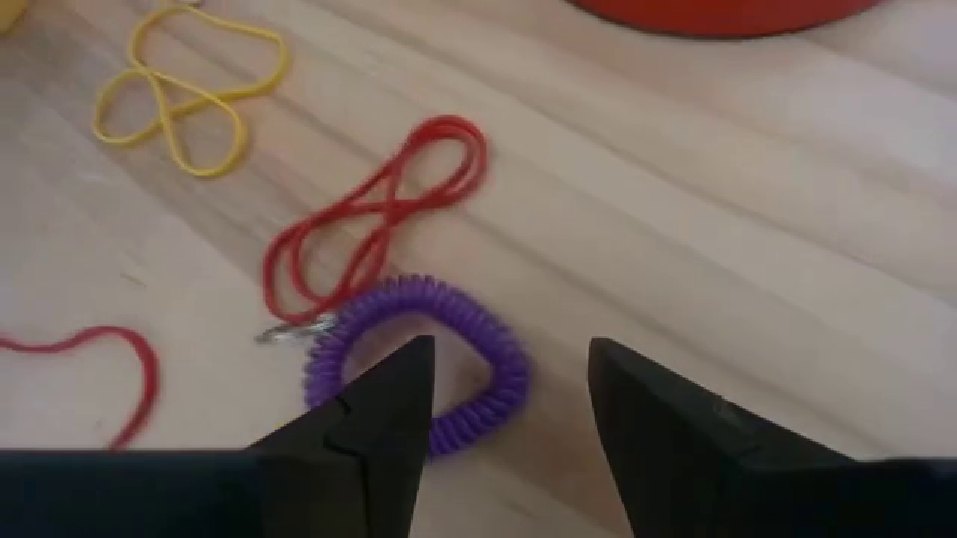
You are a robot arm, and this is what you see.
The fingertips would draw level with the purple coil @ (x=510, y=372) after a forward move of 6 mm.
